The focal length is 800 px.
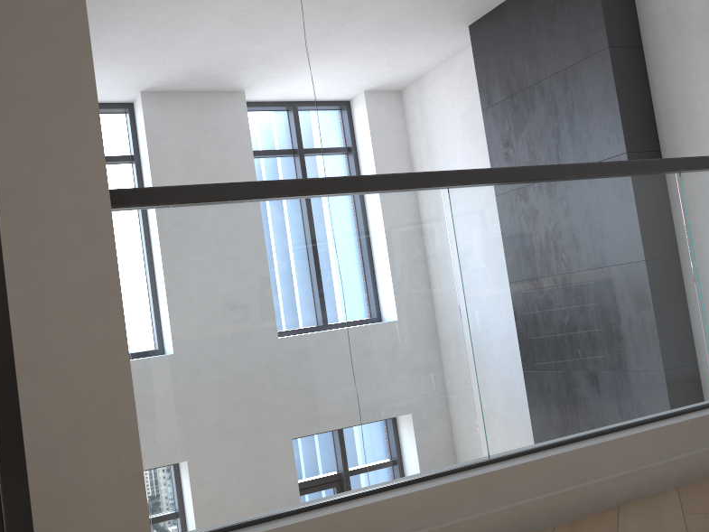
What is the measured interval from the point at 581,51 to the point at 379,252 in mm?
3921

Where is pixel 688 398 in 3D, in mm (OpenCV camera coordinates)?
(1170, 465, 2806)

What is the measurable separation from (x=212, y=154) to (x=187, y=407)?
5.71 meters

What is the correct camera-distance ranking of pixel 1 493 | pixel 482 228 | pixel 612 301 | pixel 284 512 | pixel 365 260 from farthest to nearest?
pixel 612 301 > pixel 482 228 > pixel 365 260 > pixel 284 512 > pixel 1 493

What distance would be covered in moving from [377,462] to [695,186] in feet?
5.30

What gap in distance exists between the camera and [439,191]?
2460 mm

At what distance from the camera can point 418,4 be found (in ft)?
20.2

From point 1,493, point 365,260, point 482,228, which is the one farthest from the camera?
point 482,228

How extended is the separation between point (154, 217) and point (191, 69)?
16.8ft

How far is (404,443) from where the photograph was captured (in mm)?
2305

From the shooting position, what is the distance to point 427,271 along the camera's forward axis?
2.41 m

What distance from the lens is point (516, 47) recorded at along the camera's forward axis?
6.27 meters

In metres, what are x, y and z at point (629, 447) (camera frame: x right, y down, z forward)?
(0.87, 0.58, 2.54)

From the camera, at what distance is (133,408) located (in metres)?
1.90

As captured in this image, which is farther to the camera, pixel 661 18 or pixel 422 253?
pixel 661 18

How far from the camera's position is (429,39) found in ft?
22.9

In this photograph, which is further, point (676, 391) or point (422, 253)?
point (676, 391)

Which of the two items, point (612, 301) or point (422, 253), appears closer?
point (422, 253)

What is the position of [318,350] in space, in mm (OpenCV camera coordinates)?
(-100, 233, 2226)

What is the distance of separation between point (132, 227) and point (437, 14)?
4.93m

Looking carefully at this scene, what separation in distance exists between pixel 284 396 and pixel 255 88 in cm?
596

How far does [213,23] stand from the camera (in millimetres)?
5957

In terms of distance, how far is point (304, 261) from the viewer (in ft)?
7.35
